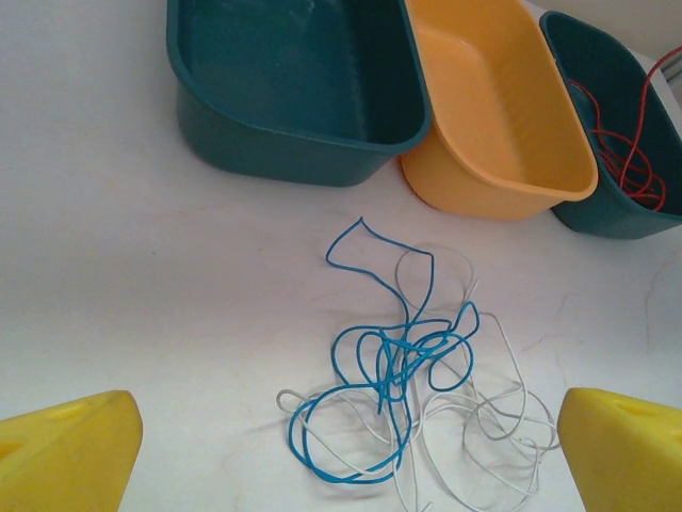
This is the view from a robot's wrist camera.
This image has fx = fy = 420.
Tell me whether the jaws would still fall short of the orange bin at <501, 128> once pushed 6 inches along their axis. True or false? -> True.
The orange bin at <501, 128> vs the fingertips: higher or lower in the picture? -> Higher.
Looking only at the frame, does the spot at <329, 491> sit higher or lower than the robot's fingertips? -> Lower.
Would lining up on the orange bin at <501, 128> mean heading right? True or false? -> True.
